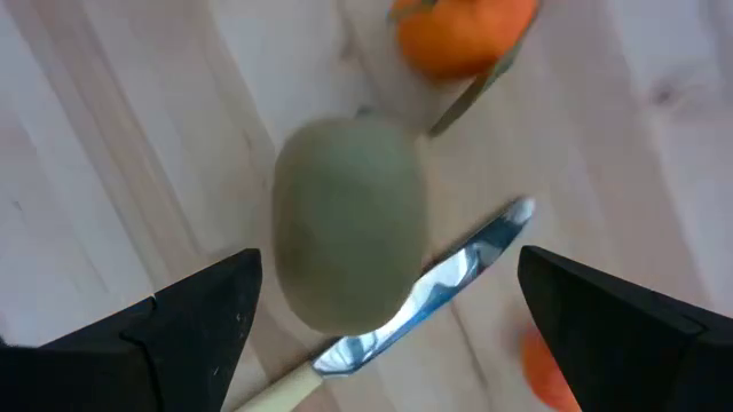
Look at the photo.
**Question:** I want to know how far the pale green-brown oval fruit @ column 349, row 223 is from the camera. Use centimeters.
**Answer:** Somewhere near 10.3 centimeters.

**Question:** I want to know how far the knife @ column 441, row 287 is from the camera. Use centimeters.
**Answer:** Somewhere near 14.7 centimeters.

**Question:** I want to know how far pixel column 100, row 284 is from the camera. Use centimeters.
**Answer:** Somewhere near 15.5 centimeters.

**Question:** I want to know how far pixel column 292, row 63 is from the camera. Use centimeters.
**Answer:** Somewhere near 14.2 centimeters.

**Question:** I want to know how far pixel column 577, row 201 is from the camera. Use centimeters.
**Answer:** Somewhere near 14.5 centimeters.

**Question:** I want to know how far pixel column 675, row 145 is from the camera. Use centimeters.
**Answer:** Somewhere near 14.1 centimeters.

